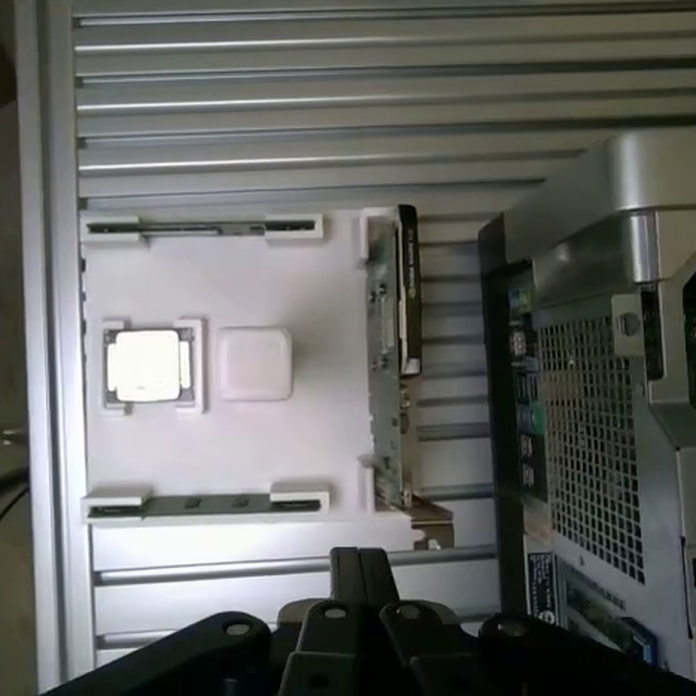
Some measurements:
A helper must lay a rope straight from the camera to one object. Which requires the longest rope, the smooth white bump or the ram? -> The ram
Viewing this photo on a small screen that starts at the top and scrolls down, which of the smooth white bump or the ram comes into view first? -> The smooth white bump
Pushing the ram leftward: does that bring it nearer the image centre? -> No
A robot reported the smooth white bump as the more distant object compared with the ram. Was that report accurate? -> No
